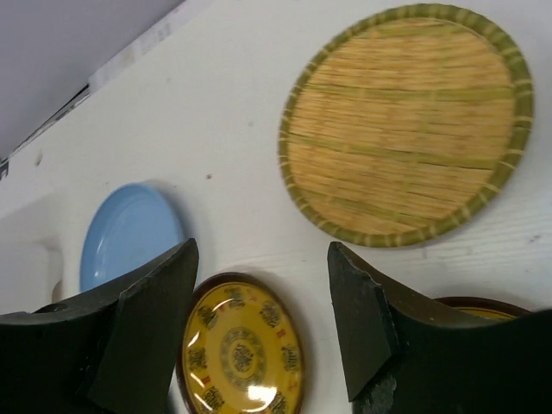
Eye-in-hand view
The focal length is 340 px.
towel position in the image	towel not found
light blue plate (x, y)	(129, 233)
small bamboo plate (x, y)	(405, 129)
